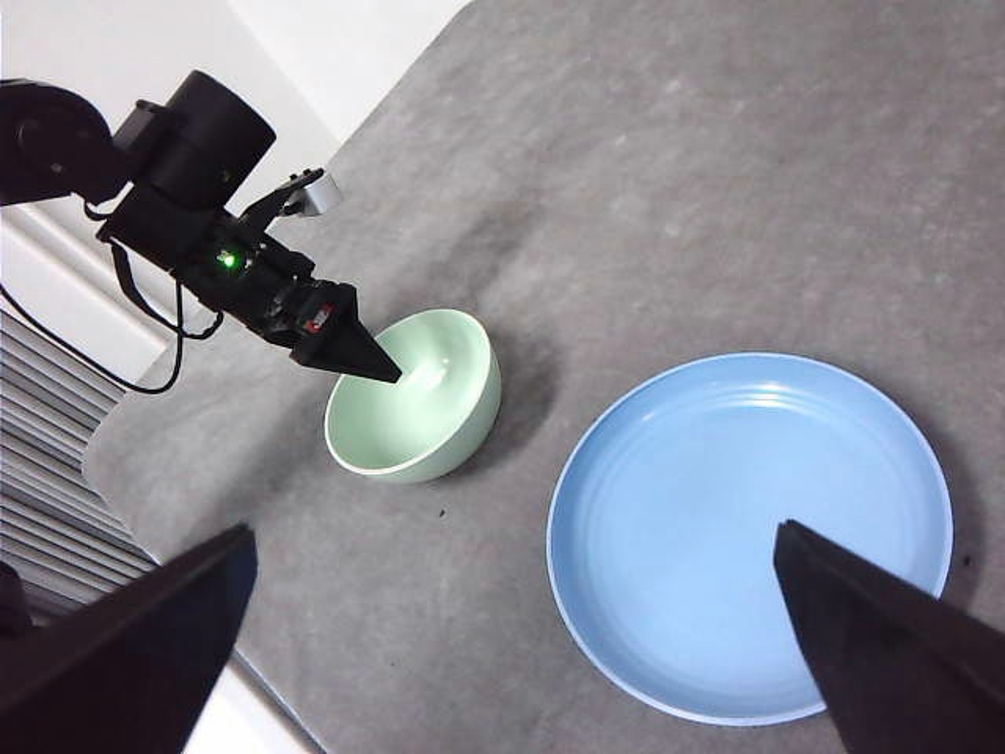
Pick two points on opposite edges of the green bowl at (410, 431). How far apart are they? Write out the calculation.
Real size: about 13.2 cm
Edges: (356, 472), (482, 330)
Size in pixels = sqrt((482 - 356)^2 + (472 - 330)^2) = 190 px
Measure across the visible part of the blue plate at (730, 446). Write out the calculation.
Real size: about 19.6 cm
Edges: (601, 671), (882, 394)
Size in pixels = sqrt((882 - 601)^2 + (671 - 394)^2) = 395 px
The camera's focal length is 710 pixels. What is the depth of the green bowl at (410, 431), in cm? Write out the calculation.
Depth = focal length * real size / size in pixels = 710 * 13.2 / 190 = 49.3 cm
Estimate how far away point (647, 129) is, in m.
0.612
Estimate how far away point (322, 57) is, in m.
1.211
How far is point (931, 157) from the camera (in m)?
0.455
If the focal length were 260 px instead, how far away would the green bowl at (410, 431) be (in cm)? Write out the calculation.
Depth = focal length * real size / size in pixels = 260 * 13.2 / 190 = 18.1 cm
